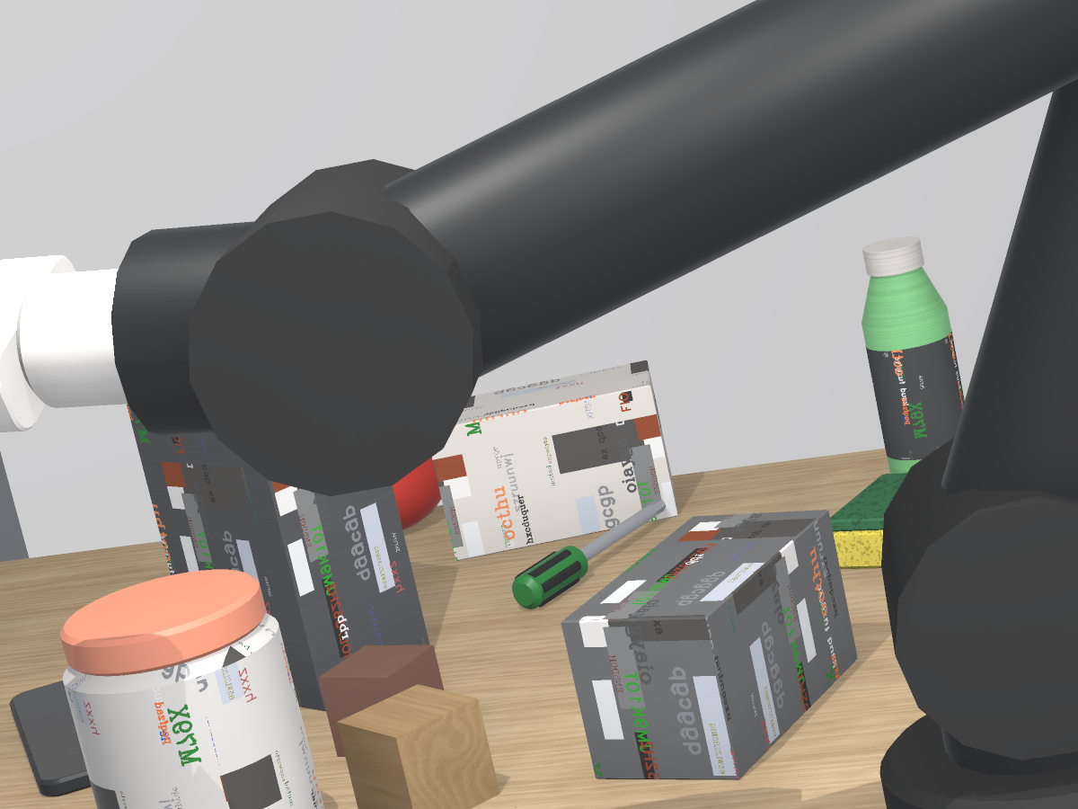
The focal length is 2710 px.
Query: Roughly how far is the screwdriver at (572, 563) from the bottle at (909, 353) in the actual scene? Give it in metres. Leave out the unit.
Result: 0.20
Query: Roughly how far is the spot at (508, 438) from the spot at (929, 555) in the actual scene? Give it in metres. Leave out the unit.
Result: 0.56
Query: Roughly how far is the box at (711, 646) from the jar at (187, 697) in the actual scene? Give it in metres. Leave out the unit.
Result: 0.20
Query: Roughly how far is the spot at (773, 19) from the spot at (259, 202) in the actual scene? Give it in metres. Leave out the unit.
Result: 3.14
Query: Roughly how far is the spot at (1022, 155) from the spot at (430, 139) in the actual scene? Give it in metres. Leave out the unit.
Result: 0.95
